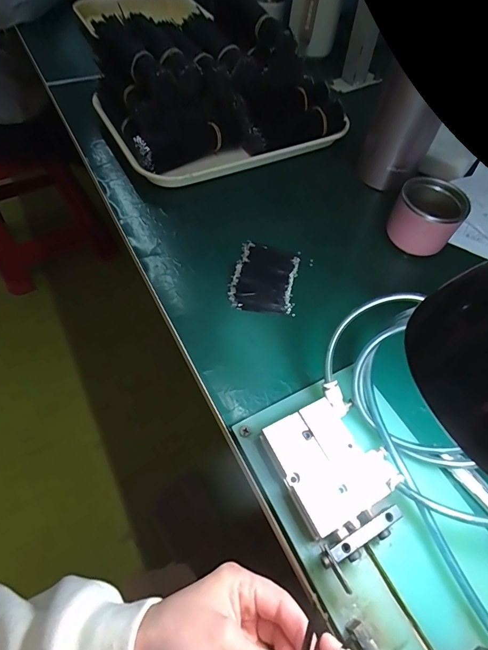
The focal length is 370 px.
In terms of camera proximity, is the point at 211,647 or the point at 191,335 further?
the point at 191,335

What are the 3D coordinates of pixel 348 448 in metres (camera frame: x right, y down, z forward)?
(0.073, 0.086, 0.259)

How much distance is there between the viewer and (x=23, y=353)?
1352mm

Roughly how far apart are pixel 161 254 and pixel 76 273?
107.6cm

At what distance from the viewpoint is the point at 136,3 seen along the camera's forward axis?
0.67 m

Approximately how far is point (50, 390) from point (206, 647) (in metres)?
1.44

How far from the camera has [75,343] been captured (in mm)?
1424

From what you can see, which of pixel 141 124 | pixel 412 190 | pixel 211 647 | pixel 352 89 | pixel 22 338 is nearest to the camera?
pixel 211 647

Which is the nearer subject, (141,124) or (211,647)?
(211,647)

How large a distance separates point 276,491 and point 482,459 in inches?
5.89

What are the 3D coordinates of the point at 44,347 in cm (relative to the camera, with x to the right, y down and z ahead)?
(-73.6, 8.2, 138.3)

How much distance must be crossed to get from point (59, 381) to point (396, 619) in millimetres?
1453

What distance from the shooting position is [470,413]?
0.14 m

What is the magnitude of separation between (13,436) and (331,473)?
1.51 metres

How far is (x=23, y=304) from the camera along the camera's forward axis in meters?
1.34

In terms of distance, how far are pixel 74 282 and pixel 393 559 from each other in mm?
1335

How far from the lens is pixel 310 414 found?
0.881ft

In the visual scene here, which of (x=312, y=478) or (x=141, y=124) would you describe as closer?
(x=312, y=478)

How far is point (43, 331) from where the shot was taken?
137.2cm

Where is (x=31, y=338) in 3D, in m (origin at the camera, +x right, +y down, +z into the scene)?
(-0.765, 0.047, 1.349)

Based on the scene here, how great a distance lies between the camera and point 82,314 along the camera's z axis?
1375mm

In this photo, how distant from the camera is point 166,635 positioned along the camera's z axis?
0.20 metres

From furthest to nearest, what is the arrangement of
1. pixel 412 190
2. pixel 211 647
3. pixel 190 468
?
1. pixel 190 468
2. pixel 412 190
3. pixel 211 647
